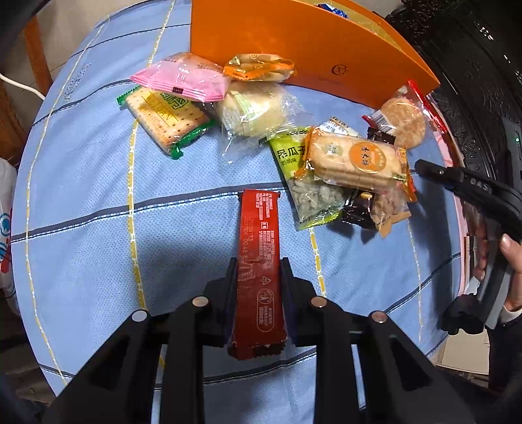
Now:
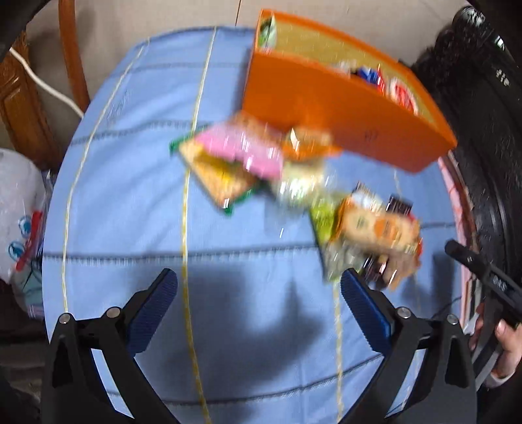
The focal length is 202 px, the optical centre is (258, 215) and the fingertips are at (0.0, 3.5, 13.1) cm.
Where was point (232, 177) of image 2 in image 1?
[178, 118]
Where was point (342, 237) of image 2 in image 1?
[312, 171]
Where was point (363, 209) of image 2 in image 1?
[334, 135]
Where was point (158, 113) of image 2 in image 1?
[112, 77]
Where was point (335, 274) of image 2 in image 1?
[310, 216]
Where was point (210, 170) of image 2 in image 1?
[156, 115]
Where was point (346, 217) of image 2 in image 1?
[314, 145]
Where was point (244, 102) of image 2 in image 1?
[191, 46]
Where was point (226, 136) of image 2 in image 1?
[162, 67]
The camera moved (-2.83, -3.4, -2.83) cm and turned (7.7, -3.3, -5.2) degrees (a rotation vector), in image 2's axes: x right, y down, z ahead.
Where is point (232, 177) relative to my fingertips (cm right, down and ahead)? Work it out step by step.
Match in image 1: (178, 118)
Lens distortion: too large to triangulate
Depth: about 19.3 cm
Right of the camera = (x - centre x) * depth / focal length = (232 - 258) * 19.3 / 202 = -2.5 cm
Down from the camera = (y - centre y) * depth / focal length = (177 - 215) * 19.3 / 202 = -3.6 cm
From the fingertips = (right, down, depth) - fingertips = (-2.5, -3.6, 19.3) - (0.0, 3.5, 13.1) = (-2.5, -7.1, 6.2) cm
Between the fingers? no
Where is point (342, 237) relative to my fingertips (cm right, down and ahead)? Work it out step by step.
Match in image 1: (312, 171)
Lens distortion: too large to triangulate
Depth: about 18.9 cm
Right of the camera: about 8.4 cm
Down from the camera: about 2.2 cm
From the fingertips = (right, down, depth) - fingertips = (8.4, 2.2, 18.9) - (0.0, 3.5, 13.1) = (8.4, -1.3, 5.8) cm
Between the fingers? no
